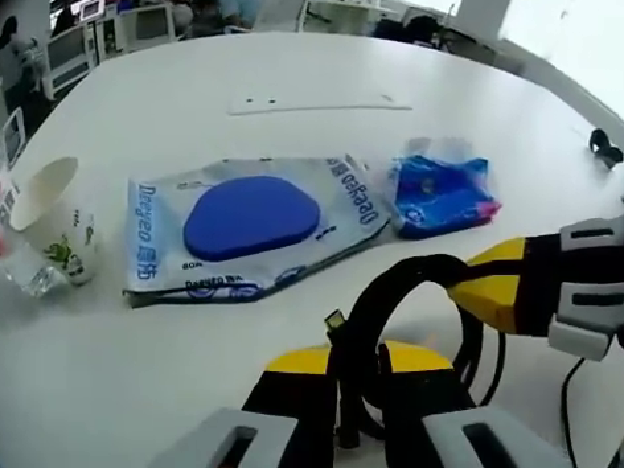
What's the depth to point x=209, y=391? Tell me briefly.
It's 14.6 cm away.

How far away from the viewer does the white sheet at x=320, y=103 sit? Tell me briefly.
It's about 38.6 cm away.

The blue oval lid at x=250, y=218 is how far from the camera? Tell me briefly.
Around 21.6 cm.

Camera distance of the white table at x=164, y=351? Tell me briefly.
The depth is 15.8 cm.

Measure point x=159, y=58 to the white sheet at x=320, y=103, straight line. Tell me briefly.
approx 50.7 cm

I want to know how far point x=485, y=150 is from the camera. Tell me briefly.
Close to 36.4 cm.

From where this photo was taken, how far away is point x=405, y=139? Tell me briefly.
Looks like 34.4 cm.

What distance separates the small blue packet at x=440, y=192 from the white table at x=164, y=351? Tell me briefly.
Roughly 28.0 cm.

